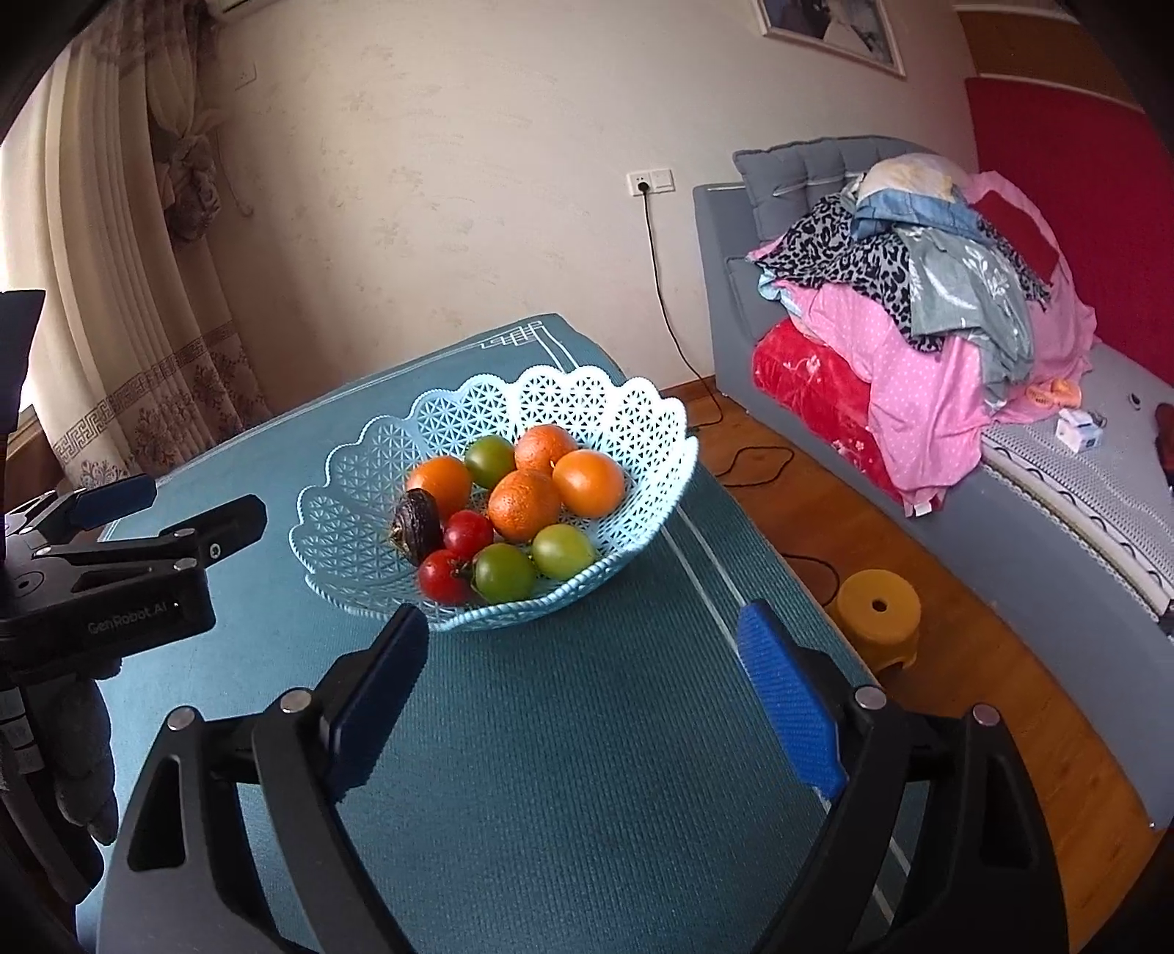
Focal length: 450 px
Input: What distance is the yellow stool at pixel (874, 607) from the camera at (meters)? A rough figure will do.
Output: around 0.74 meters
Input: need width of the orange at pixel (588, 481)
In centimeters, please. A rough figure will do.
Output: around 3 centimeters
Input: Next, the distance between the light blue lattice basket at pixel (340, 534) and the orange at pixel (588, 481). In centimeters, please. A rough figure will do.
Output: around 14 centimeters
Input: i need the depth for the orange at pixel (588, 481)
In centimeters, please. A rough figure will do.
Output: around 23 centimeters
